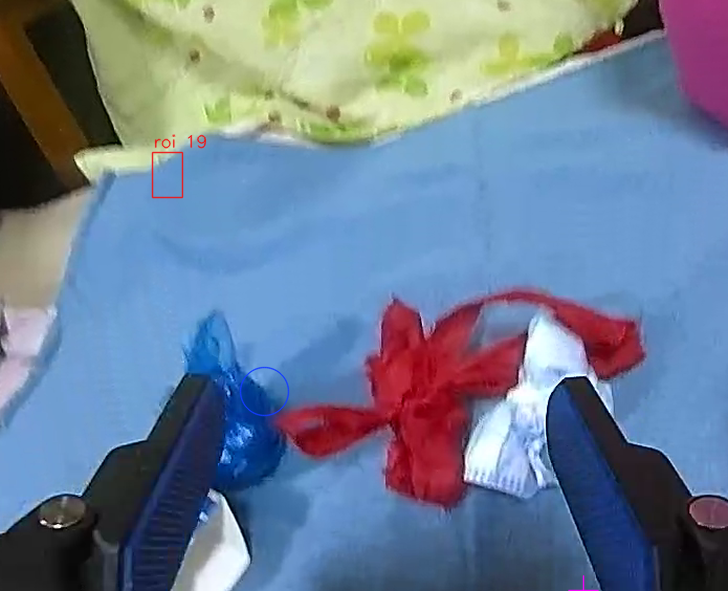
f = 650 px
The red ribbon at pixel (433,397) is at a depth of 0.314 metres.
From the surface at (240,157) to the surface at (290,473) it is 0.456 metres.
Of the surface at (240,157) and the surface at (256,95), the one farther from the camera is the surface at (256,95).
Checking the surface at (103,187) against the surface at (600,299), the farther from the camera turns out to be the surface at (103,187).
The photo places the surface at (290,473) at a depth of 0.366 metres.
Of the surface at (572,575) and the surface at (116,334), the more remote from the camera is the surface at (116,334).
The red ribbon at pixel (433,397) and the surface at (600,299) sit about 0.118 metres from each other.
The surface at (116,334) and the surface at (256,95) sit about 0.473 metres from each other.
